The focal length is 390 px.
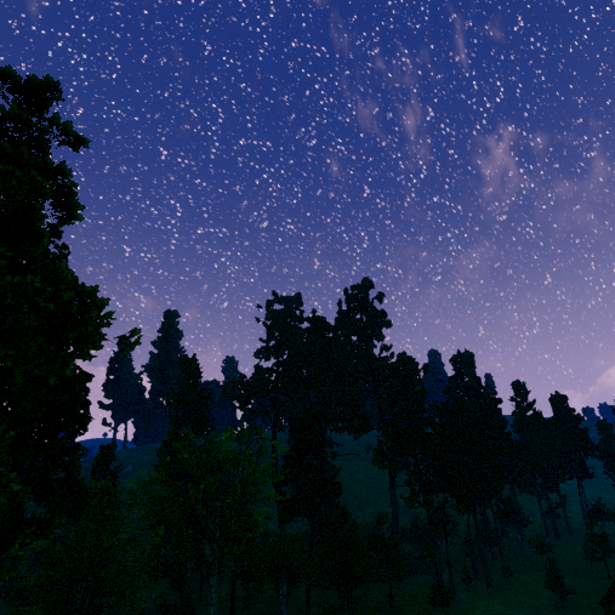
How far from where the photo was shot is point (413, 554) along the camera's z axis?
223ft

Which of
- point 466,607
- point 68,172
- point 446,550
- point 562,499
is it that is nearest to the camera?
point 68,172

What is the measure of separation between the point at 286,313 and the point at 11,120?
62.2 meters

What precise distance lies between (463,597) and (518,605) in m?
7.38

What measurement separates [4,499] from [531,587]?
7441 cm

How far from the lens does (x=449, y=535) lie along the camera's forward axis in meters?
72.7

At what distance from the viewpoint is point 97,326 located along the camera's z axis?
1553cm

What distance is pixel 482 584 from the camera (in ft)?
196

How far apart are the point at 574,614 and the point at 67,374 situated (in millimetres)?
64280

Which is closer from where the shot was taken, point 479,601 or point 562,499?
point 479,601

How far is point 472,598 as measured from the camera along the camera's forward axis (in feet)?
175

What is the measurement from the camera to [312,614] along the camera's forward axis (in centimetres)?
4721

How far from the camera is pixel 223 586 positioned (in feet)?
216

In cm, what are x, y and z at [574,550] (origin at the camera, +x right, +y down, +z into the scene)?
(5095, 4653, 6783)

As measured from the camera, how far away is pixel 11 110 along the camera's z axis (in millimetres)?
19884

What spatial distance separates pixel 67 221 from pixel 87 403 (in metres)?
28.3

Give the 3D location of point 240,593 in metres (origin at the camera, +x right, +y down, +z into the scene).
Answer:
(-10.52, 46.36, 60.97)

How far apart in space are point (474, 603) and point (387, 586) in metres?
13.0

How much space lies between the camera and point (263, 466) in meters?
42.1

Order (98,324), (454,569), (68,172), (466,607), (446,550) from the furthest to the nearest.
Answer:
(454,569) > (446,550) > (466,607) > (68,172) > (98,324)

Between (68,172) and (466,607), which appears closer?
(68,172)

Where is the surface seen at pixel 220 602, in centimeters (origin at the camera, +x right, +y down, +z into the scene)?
(-1307, 4511, 5779)

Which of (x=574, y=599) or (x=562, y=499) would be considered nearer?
(x=574, y=599)
